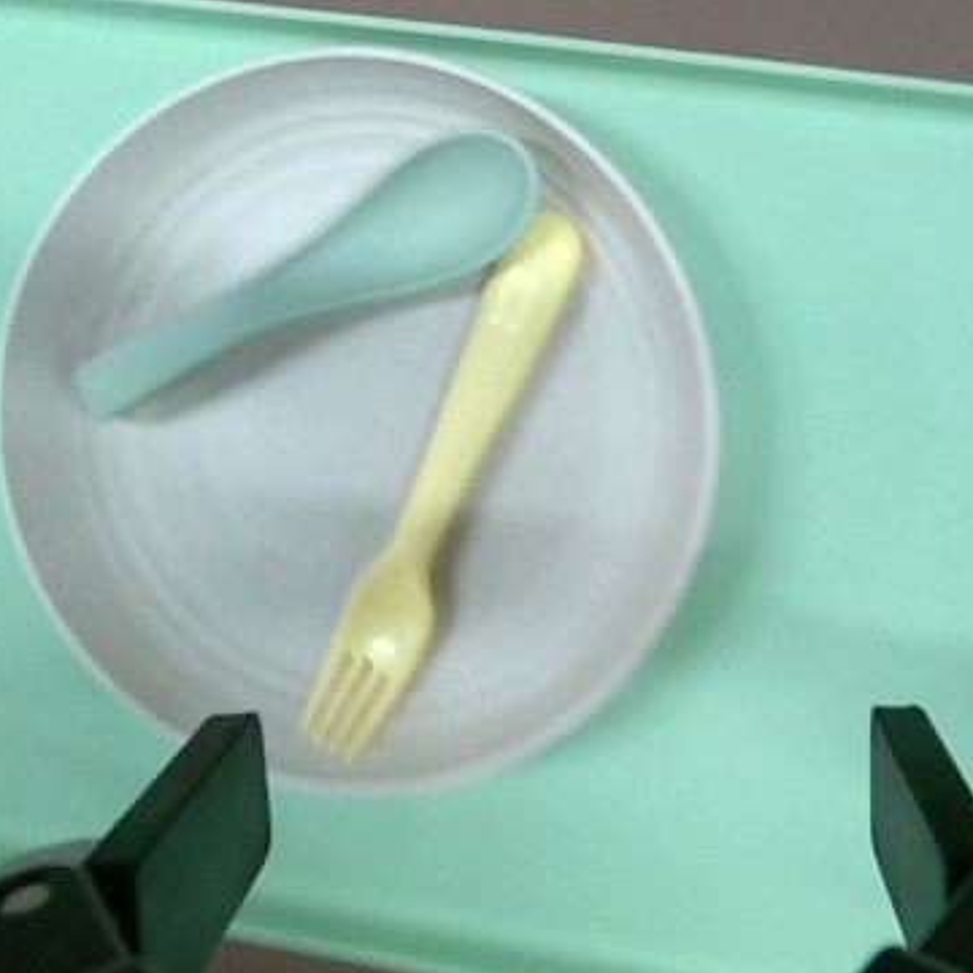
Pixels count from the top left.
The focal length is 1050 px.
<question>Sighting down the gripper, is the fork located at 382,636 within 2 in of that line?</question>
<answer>no</answer>
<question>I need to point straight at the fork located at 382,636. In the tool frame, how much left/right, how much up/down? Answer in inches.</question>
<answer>You'd move 2.4 in to the left and 1.5 in down.</answer>
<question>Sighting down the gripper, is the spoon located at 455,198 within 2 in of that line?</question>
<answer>no</answer>
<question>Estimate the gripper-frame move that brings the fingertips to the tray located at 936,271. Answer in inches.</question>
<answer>In the gripper's own frame, the offset from the fingertips to the tray located at 936,271 is 3.7 in to the right, 2.6 in up and 5.2 in forward.</answer>
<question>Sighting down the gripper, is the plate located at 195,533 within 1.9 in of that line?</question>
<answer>no</answer>
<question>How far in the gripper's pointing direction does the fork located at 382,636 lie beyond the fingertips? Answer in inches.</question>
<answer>Close to 5.1 in.</answer>
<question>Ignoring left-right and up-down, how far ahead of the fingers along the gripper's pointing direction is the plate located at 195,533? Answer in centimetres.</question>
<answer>Roughly 14.4 cm ahead of the tips.</answer>
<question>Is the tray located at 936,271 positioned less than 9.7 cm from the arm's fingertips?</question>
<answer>no</answer>
